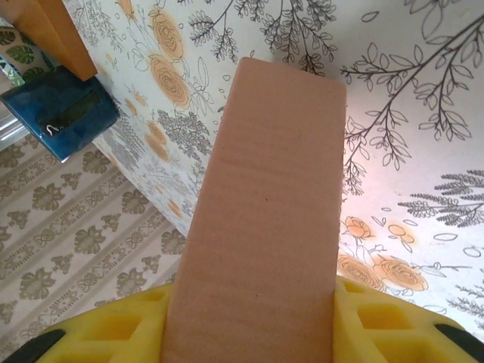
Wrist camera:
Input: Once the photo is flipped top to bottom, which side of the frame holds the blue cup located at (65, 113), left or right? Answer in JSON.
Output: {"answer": "left"}
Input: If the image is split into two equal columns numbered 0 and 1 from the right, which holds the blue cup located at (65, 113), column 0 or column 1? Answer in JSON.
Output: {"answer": "column 1"}
